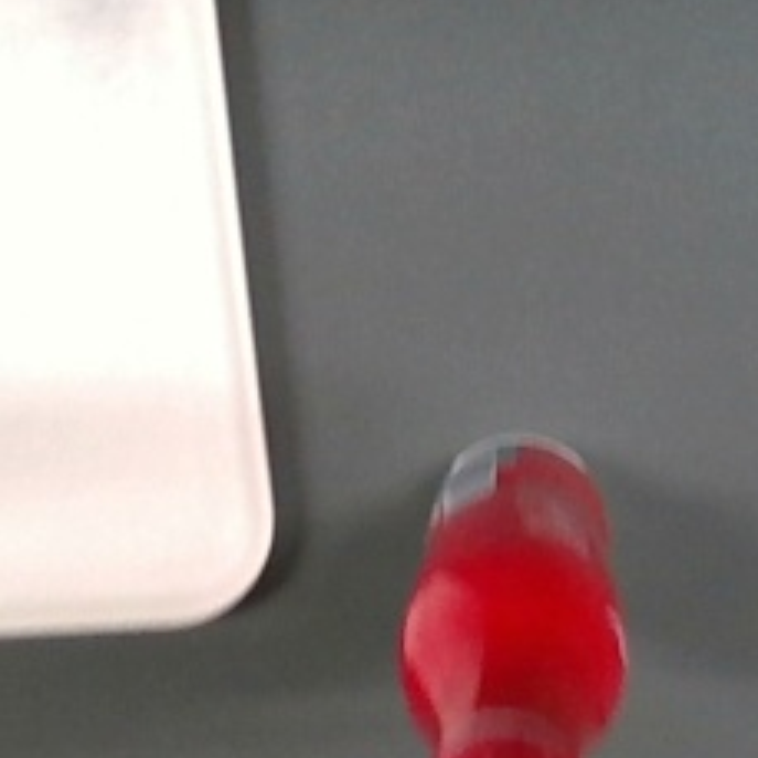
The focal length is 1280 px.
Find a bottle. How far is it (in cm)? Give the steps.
Position in the image: (511, 657)
Edges: (402, 675), (623, 675)
Size in the image = 623 - 402 = 221 px
Physical size ≈ 4.7 cm
Depth = focal length * physical size / size in the image = 1280 * 4.7 / 221 = 27.2 cm
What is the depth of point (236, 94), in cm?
36.1
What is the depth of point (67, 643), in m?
0.40
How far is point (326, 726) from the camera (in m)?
0.41
